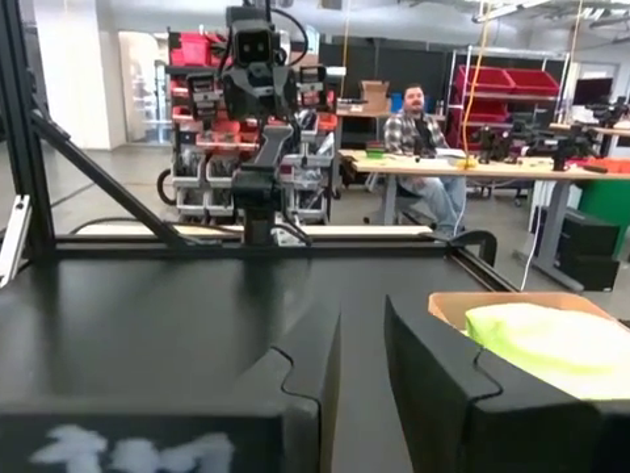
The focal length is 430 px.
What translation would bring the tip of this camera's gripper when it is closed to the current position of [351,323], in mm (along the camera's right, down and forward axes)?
(34, 90, 426)

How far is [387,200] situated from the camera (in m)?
2.63

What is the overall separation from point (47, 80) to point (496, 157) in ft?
17.11

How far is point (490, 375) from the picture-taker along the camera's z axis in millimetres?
64

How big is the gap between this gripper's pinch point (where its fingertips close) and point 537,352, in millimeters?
330

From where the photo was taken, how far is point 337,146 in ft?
7.80

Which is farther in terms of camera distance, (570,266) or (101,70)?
(101,70)

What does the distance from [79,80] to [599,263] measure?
5650mm

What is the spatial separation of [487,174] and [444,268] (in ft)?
5.67

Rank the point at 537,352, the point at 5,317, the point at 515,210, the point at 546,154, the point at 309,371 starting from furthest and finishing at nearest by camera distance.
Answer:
1. the point at 515,210
2. the point at 546,154
3. the point at 5,317
4. the point at 537,352
5. the point at 309,371

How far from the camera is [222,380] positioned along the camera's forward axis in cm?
42.2

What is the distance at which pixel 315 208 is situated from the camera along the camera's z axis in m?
2.34

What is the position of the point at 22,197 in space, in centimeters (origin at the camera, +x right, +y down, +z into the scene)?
(-44.8, -5.9, 65.5)

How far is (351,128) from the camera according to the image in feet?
14.54

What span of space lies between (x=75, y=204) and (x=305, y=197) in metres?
2.50

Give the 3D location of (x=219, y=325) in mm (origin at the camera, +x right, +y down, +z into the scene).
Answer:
(-115, 107, 518)

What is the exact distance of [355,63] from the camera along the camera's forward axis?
4.58 m

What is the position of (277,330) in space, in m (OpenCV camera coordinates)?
(-0.045, 0.113, 0.514)

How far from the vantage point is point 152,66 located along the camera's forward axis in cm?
531.6

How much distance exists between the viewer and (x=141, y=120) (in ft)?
17.94

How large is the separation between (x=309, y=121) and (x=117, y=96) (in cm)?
419.6

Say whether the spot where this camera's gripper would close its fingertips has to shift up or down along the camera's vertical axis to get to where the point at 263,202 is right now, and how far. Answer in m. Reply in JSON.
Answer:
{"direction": "up", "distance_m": 0.076}

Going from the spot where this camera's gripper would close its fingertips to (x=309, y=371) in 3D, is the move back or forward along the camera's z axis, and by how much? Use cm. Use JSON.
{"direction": "back", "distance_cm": 4.3}

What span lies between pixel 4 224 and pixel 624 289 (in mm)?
4369

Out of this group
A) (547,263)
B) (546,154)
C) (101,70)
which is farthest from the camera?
(101,70)

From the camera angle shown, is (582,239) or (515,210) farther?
(515,210)

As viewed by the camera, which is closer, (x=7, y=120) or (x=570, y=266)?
(x=7, y=120)
